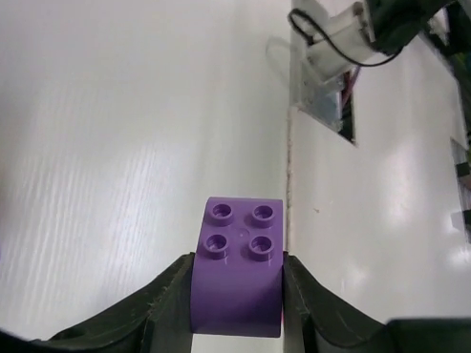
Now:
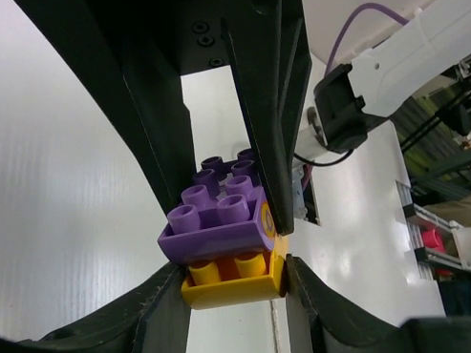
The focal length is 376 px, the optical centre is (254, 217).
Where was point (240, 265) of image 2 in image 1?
moved
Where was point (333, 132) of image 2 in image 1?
[380, 22]
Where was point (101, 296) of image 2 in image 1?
[95, 124]
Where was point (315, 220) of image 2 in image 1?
[351, 141]
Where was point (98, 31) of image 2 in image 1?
moved
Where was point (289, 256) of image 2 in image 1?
on the gripper
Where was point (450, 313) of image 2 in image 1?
out of view
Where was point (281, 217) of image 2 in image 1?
moved
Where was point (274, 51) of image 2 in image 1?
moved
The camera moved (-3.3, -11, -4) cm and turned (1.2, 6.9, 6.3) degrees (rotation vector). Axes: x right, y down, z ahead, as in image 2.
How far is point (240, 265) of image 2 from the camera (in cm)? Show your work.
Same point in image 1: it moved, so can't triangulate
Depth ≈ 11.7 cm
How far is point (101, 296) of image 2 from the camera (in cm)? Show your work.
Same point in image 1: (95, 124)
Lens distortion: small
With the camera's turn undone = (95, 124) rotated by (-1.2, -6.9, -6.3) degrees = (30, 148)
Disparity in y = 148 - 296 = -148 px
Pixels from centre = 148 - 217 = -69 px
Depth = (focal length · move down - pixels from centre · move ahead) / disparity = (376 · (-11) - (-69) · (-4)) / (-148) = (-4136 - 276) / (-148) = -4412 / (-148) = 29.8 cm
